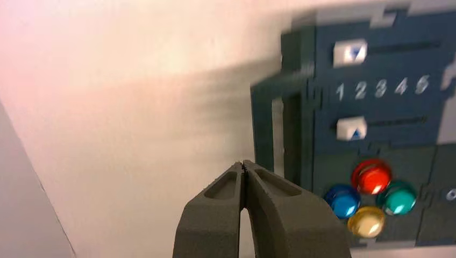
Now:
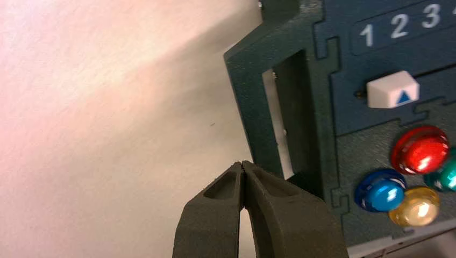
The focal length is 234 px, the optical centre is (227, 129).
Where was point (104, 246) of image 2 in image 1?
hidden
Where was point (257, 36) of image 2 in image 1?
moved
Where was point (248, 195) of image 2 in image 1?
on the gripper
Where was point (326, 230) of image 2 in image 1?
on the gripper
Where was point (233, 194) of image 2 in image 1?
on the gripper
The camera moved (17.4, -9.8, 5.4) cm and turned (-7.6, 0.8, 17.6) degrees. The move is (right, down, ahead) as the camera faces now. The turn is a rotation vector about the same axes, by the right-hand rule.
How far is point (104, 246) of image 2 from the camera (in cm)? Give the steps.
Same point in image 1: hidden, so can't triangulate
Depth ≈ 27.4 cm
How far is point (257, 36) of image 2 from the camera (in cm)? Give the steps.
Same point in image 1: it moved, so can't triangulate
Depth ≈ 11.6 cm
